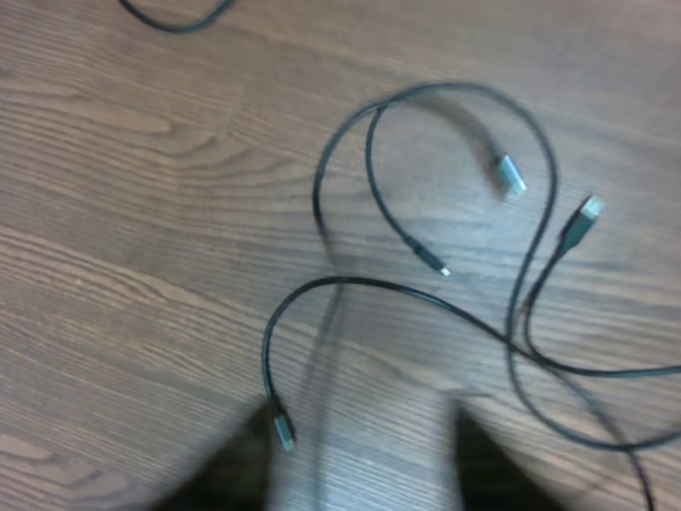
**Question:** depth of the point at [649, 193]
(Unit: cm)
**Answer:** 33.8

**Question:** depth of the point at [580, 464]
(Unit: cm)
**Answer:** 33.5

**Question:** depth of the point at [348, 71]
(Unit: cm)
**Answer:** 36.8

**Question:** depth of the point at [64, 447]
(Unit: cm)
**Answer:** 38.2

